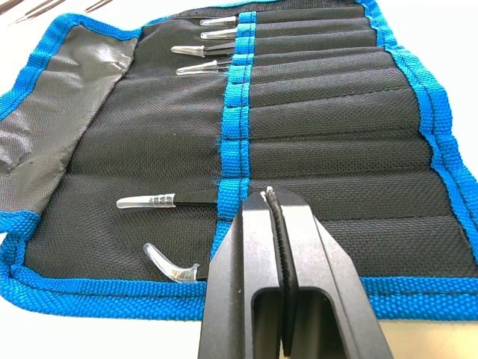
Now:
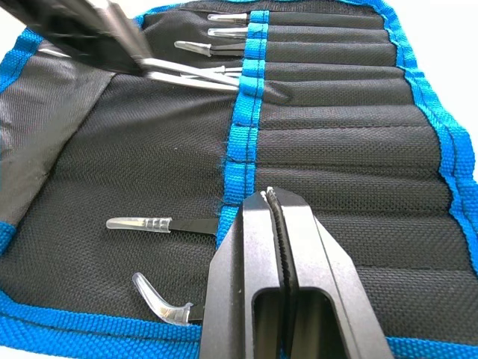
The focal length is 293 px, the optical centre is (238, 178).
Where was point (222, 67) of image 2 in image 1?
[214, 62]
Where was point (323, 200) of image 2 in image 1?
[313, 165]
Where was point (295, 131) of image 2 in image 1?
[283, 105]
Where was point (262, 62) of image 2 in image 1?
[251, 55]
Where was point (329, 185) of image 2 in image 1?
[317, 150]
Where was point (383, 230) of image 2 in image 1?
[368, 184]
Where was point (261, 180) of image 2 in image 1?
[254, 153]
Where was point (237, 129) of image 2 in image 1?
[229, 110]
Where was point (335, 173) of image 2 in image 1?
[321, 138]
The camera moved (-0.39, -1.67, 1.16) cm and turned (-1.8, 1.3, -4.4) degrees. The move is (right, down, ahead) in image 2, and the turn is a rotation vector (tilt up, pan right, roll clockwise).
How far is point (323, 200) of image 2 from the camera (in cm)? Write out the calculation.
Match in image 1: (313, 165)
Lens distortion: small
With the camera's turn undone = (313, 165) rotated by (1.8, -1.3, 4.4) degrees = (307, 161)
Shift in y = 161 - 200 = -39 px
Pixels from centre = 161 - 178 = -17 px
Depth = (focal length * move down - pixels from centre * move ahead) / shift = (293 * (-1.67) - (-17) * 1.16) / (-39) = (-489.31 - (-19.72)) / (-39) = -469.59 / (-39) = 12.0 cm
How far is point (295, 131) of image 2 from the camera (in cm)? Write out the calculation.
Match in image 1: (283, 105)
Lens distortion: small
With the camera's turn undone = (283, 105) rotated by (1.8, -1.3, 4.4) degrees = (282, 99)
Shift in y = 99 - 131 = -32 px
Pixels from centre = 99 - 178 = -79 px
Depth = (focal length * move down - pixels from centre * move ahead) / shift = (293 * (-1.67) - (-79) * 1.16) / (-32) = (-489.31 - (-91.64)) / (-32) = -397.67 / (-32) = 12.4 cm
